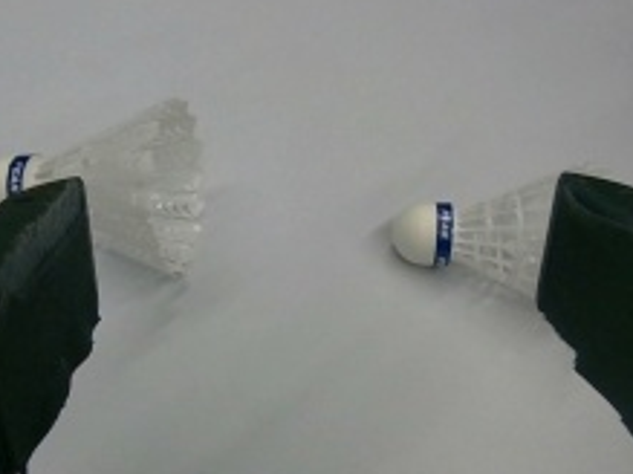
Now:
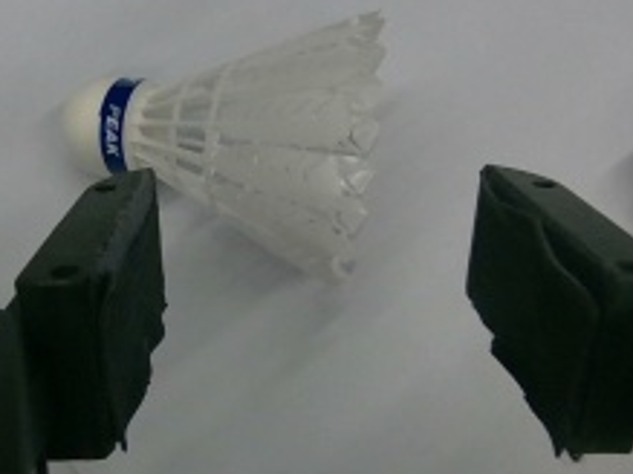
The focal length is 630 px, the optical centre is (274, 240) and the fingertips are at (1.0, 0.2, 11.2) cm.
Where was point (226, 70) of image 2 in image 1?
[86, 143]
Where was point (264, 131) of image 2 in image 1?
[116, 179]
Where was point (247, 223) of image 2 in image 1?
[117, 243]
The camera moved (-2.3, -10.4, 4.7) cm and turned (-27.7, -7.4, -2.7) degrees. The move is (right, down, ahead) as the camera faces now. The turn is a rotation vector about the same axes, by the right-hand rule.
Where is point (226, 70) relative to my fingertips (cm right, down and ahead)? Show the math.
In image 1: (86, 143)
Lens distortion: small
Without the rotation = (86, 143) rotated by (27.7, 7.4, 2.7) degrees = (155, -225)
Disparity in y = -225 - 70 = -295 px
Pixels from centre = -225 - 240 = -465 px
Depth = (focal length * move down - pixels from centre * move ahead) / disparity = (630 * (-10.4) - (-465) * 4.7) / (-295) = (-6552 - (-2185.5)) / (-295) = -4366.5 / (-295) = 14.8 cm
Right of the camera = (x - centre x) * depth / focal length = (226 - 274) * 14.8 / 630 = -1.1 cm
Down from the camera = (y - centre y) * depth / focal length = (70 - 240) * 14.8 / 630 = -4.0 cm
Offset = (right, down, depth) - fingertips = (-1.1, -4.0, 14.8) - (1.0, 0.2, 11.2) = (-2.1, -4.2, 3.6) cm
Would the fingertips close on that exact spot? no
